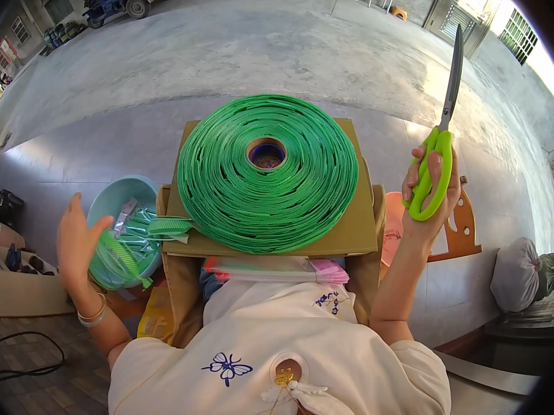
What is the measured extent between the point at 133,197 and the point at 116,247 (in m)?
0.364

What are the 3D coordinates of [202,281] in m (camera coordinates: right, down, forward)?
(-0.169, 0.170, 0.444)

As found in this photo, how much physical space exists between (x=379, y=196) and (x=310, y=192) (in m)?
0.196

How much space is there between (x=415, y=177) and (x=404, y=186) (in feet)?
0.058

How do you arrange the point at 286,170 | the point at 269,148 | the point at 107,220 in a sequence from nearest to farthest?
1. the point at 107,220
2. the point at 286,170
3. the point at 269,148

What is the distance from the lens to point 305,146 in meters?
0.421

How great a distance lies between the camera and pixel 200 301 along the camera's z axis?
412mm

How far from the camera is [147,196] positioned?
2.081 ft

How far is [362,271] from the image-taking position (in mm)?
456

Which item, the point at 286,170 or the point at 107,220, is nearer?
the point at 107,220

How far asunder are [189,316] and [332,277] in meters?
0.299

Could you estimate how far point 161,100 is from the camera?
1.142 metres

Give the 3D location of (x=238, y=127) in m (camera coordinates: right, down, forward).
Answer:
(-0.081, -0.173, 0.431)

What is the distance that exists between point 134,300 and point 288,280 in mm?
437

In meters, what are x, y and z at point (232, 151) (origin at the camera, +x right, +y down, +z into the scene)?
(-0.089, -0.112, 0.410)

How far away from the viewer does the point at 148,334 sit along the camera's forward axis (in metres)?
0.502

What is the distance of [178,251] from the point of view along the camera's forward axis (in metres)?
0.400

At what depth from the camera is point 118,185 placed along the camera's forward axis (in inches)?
21.97

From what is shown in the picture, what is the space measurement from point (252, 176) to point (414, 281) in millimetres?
331

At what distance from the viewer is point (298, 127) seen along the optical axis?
1.439 ft

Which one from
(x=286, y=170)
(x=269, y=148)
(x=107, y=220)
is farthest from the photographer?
(x=269, y=148)

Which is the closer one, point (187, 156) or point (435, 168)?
point (435, 168)
